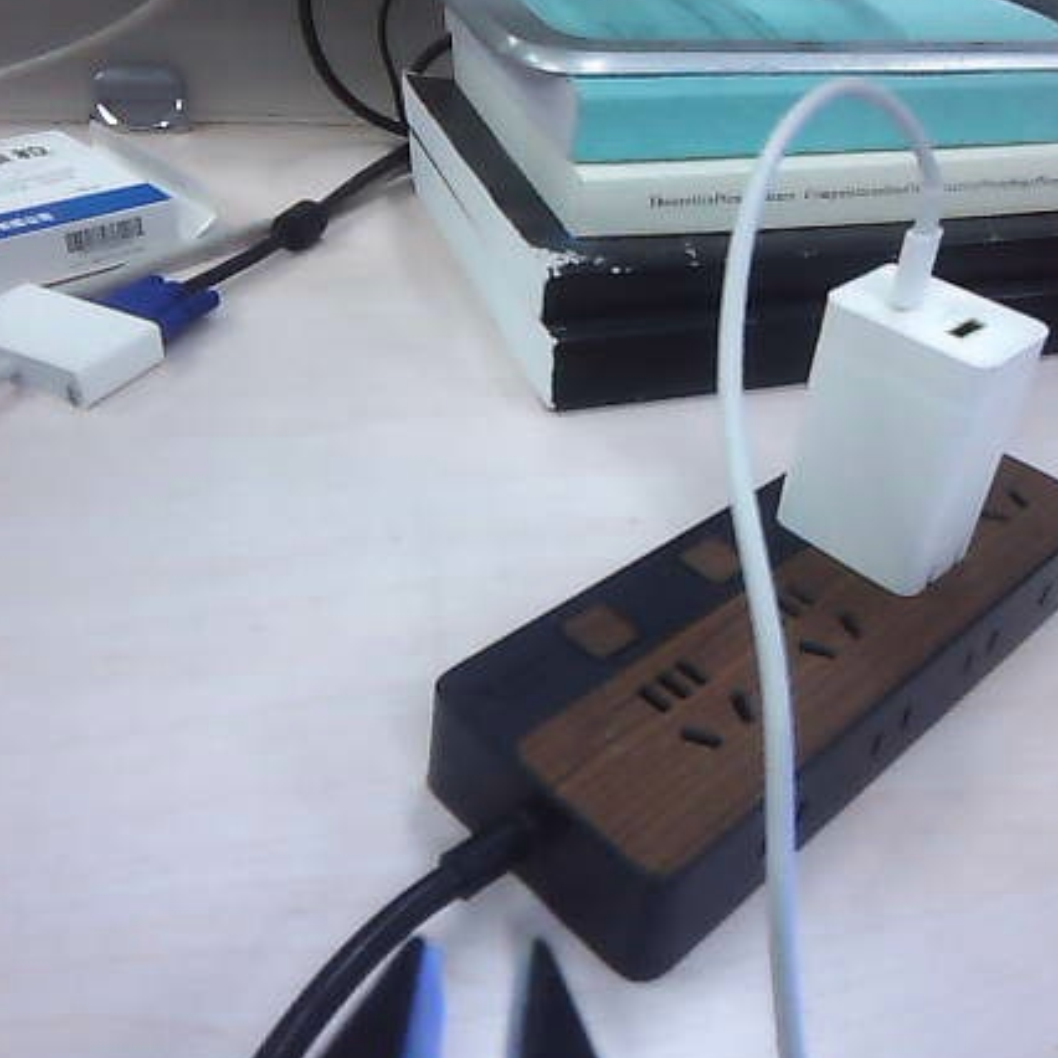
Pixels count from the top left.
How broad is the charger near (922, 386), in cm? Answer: 4.6 centimeters
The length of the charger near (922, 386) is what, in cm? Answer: 7.1 centimeters
